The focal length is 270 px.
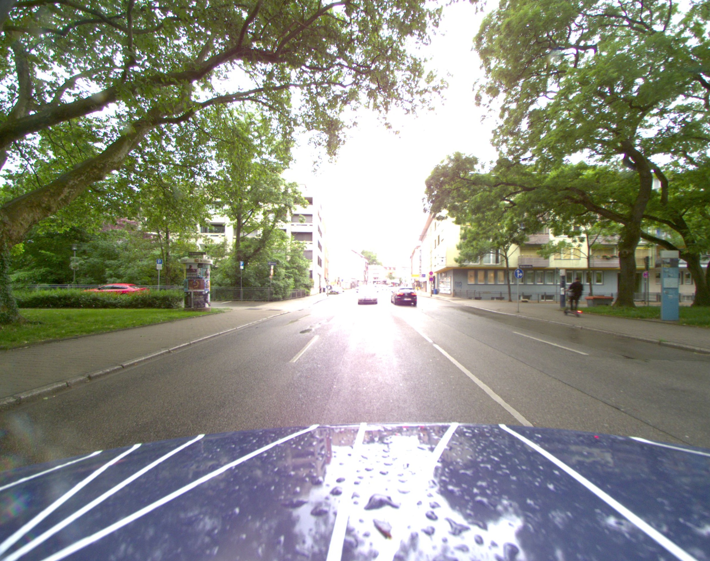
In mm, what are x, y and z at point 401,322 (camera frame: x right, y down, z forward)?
(2074, 1850, 11808)

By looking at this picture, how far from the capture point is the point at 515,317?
1471 cm

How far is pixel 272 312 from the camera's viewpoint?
16.5m

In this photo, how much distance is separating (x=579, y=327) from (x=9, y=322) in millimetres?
18430

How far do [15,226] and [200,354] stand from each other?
6.44 m

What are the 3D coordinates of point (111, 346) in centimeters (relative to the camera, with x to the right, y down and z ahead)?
(-645, 176, 738)

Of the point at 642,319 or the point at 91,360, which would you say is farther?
the point at 642,319

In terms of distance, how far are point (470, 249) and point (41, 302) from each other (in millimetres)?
30876

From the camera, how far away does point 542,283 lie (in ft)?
112

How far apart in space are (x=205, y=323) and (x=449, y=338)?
32.9 ft

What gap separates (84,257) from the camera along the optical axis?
1049 inches

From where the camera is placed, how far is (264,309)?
61.8ft

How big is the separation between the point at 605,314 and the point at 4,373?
20266 millimetres

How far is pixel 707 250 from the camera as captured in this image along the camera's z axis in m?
10.4

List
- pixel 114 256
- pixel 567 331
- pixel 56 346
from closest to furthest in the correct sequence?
pixel 56 346, pixel 567 331, pixel 114 256

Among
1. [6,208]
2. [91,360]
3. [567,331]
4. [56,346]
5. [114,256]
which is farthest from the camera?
[114,256]

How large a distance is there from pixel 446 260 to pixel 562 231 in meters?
12.1

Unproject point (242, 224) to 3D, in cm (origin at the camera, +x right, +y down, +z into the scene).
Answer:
(-1166, -578, 2880)

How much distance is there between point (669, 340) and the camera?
7765 mm

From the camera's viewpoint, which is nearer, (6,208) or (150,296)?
(6,208)

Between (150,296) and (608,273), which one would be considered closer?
(150,296)

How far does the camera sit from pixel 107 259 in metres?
25.8

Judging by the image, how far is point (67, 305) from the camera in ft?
54.5
